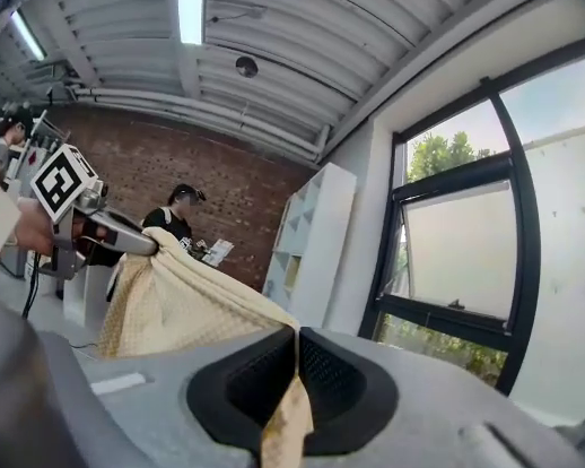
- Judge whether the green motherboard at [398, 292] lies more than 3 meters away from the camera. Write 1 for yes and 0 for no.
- I can't see the green motherboard here.
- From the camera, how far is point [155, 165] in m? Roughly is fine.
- Roughly 1.7 meters from the viewpoint.
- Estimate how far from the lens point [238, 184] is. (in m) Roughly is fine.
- Its depth is about 2.0 meters.
